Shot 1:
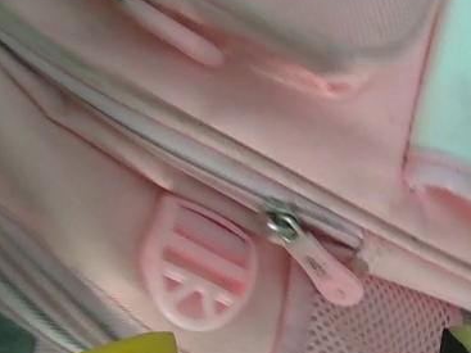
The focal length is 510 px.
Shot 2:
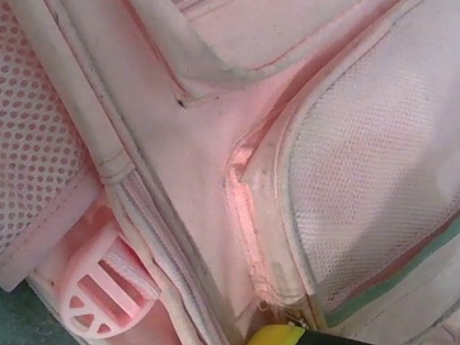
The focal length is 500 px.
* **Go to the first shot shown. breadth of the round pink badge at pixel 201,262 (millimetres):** 33
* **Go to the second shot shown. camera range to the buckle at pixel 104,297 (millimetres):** 171
